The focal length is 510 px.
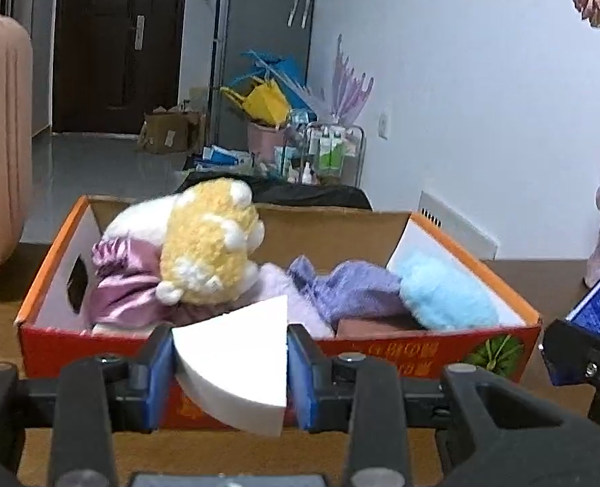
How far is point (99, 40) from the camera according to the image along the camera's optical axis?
13.347 feet

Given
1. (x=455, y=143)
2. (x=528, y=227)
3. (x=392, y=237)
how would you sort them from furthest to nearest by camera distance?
(x=455, y=143) → (x=528, y=227) → (x=392, y=237)

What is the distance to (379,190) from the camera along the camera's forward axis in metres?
1.889

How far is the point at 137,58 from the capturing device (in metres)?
4.223

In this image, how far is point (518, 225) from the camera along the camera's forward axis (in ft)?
3.623

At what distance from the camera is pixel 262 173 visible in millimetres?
2601

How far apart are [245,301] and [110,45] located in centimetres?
452.0

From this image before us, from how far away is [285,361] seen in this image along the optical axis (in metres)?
0.131

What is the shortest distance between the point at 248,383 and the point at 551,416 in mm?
73

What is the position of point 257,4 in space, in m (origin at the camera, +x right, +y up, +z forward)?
(-0.215, 1.375, 2.693)

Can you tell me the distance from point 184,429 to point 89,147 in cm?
409.9

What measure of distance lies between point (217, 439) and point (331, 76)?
2378 mm

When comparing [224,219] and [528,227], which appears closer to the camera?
[224,219]

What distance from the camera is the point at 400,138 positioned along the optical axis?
172.7cm

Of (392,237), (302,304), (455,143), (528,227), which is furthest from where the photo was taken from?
(455,143)

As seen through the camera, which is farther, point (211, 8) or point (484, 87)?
point (211, 8)

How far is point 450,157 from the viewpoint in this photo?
4.612 feet

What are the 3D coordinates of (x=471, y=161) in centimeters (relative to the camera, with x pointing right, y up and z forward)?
(46.5, 21.3, 130.1)

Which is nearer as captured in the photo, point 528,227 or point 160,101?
point 528,227

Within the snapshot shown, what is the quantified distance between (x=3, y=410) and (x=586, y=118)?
3.447ft

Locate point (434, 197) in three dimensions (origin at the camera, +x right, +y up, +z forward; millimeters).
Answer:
(407, 133, 1484)

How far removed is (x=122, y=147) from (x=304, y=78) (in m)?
1.923

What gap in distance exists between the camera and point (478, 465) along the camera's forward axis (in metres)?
0.065
